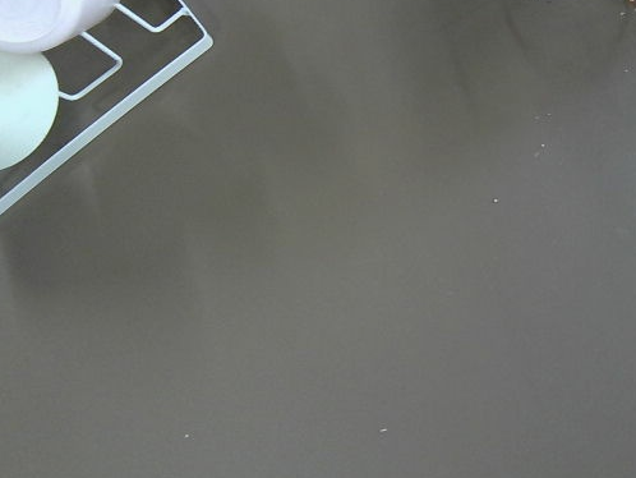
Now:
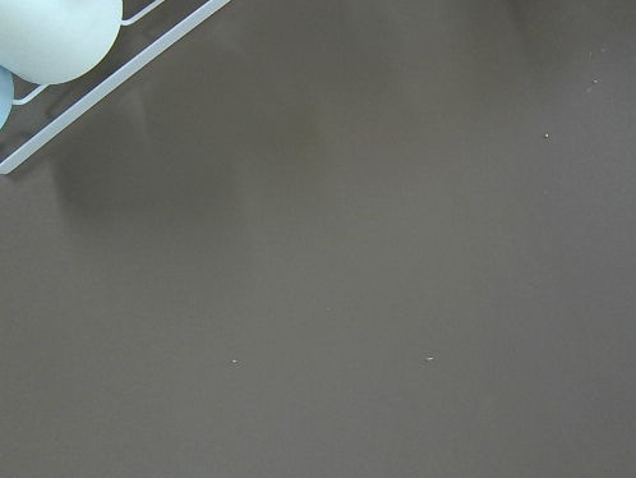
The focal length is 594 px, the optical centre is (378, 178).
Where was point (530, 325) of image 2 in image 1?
[479, 396]
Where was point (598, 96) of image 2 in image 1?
[544, 161]
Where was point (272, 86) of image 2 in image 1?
[220, 156]
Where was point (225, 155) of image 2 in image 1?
[173, 227]
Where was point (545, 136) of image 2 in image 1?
[492, 202]
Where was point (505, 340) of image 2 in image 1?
[454, 412]
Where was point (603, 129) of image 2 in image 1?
[549, 194]
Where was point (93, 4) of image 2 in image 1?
[24, 94]
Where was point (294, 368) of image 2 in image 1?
[242, 444]
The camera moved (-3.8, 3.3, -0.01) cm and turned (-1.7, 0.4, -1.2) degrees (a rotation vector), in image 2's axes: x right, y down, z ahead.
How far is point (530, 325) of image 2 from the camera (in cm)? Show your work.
Match in image 1: (479, 396)
Lens distortion: small
With the camera's turn undone = (479, 396) rotated by (1.7, -0.4, 1.2) degrees = (469, 378)
Parallax in x = 469 − 530 = -61 px
Pixels from centre = 469 − 378 = 91 px
Depth = (focal length × move right − pixels from centre × move ahead) / parallax = (594 × (-3.8) − 91 × (-0.01)) / (-61) = (-2257.2 − (-0.91)) / (-61) = -2256.29 / (-61) = 37.0 cm
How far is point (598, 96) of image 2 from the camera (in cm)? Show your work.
Match in image 1: (544, 161)
Lens distortion: small
With the camera's turn undone = (544, 161) rotated by (1.7, -0.4, 1.2) degrees = (540, 147)
Parallax in x = 540 − 598 = -58 px
Pixels from centre = 540 − 378 = 162 px
Depth = (focal length × move right − pixels from centre × move ahead) / parallax = (594 × (-3.8) − 162 × (-0.01)) / (-58) = (-2257.2 − (-1.62)) / (-58) = -2255.58 / (-58) = 38.9 cm
